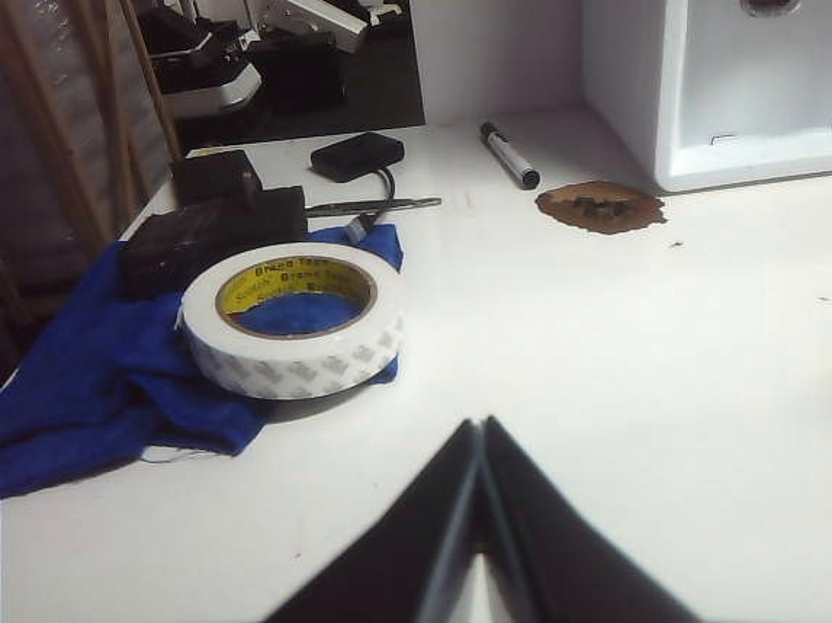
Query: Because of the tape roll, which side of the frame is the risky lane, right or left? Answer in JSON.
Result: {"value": "left"}
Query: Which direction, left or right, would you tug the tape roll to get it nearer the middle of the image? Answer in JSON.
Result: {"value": "right"}
